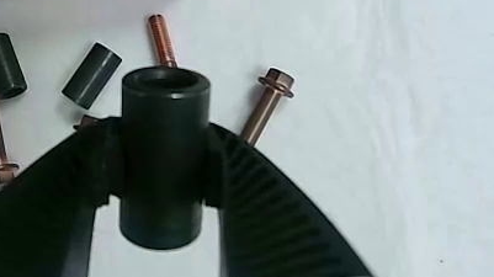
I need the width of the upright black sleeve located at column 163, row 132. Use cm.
2.0 centimetres
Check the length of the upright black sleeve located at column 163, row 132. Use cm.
4.4 centimetres
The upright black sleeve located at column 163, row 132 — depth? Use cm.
12.8 centimetres
